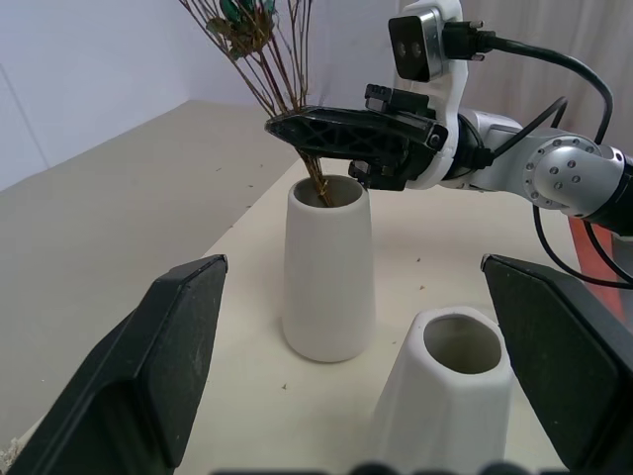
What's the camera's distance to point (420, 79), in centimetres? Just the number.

23.4

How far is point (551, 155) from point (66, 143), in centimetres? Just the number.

71.4

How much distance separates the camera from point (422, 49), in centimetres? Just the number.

22.3

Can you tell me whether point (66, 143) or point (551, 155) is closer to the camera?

point (551, 155)

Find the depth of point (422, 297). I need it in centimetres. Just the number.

37.0

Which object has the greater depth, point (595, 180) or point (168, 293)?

point (595, 180)

